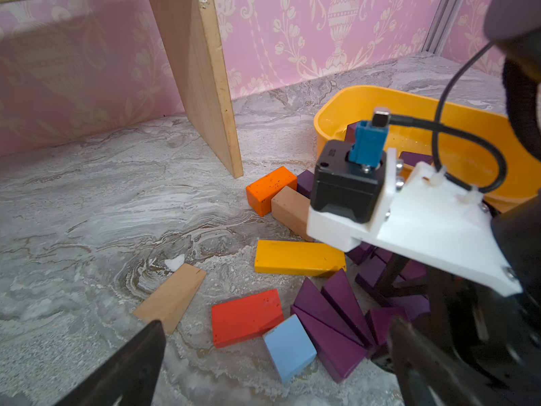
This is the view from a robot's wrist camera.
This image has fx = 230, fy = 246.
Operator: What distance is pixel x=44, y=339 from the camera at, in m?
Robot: Approximately 0.21 metres
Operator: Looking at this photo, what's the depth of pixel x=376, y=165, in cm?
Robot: Approximately 10 centimetres
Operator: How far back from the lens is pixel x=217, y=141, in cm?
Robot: Approximately 32 centimetres
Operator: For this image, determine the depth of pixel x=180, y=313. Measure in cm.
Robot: Approximately 21 centimetres
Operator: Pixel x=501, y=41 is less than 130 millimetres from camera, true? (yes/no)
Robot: Yes
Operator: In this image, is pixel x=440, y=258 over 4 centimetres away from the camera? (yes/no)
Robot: Yes
